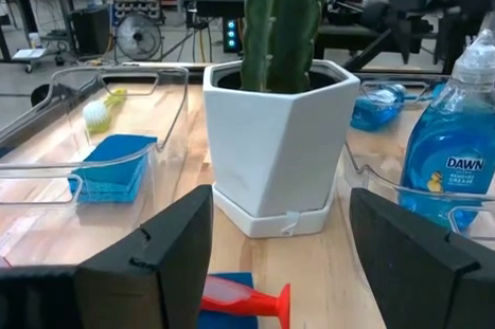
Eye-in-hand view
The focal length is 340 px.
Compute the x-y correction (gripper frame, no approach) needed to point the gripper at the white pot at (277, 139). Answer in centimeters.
right by 0.8, down by 3.7
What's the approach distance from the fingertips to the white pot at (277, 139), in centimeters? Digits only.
16.1
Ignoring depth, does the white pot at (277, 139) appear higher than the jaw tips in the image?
yes
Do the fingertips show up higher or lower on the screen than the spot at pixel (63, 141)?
lower
